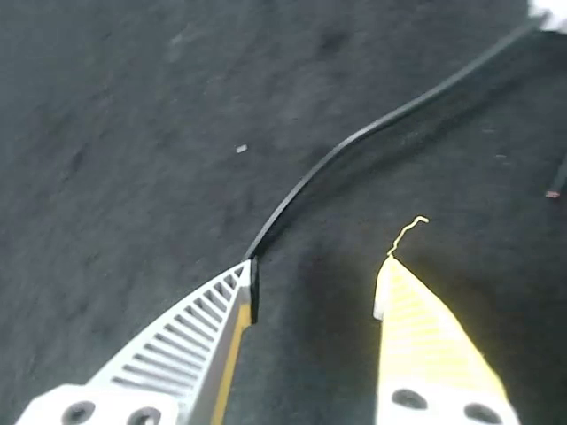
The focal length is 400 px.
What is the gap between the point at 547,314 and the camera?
123mm

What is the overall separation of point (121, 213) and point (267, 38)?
0.090 m

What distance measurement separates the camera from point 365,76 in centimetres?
14.5

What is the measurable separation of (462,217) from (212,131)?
0.095m

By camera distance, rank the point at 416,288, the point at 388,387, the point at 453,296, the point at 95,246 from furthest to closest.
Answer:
the point at 95,246 → the point at 453,296 → the point at 416,288 → the point at 388,387

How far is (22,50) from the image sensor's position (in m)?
0.185

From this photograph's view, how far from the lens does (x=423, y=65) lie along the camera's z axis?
141 mm

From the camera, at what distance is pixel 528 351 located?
0.123 meters

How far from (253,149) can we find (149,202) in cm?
4.7

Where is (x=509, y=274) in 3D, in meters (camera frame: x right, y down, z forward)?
(0.074, 0.021, 0.127)

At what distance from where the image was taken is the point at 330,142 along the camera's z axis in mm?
145

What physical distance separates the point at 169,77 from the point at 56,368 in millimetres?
124

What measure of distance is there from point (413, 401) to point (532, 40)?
124 mm

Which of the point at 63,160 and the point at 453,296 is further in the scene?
the point at 63,160

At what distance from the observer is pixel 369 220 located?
138mm

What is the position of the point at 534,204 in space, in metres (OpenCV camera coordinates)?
(0.082, -0.001, 0.128)

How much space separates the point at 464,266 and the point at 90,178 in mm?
145

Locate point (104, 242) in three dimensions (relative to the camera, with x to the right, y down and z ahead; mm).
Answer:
(-68, 14, 162)

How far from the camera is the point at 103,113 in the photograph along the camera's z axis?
170 mm

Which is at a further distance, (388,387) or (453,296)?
(453,296)

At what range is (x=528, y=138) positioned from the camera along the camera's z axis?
0.428ft

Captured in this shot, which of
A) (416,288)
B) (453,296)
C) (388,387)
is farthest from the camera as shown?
(453,296)

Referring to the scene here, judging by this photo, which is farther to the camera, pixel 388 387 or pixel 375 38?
pixel 375 38
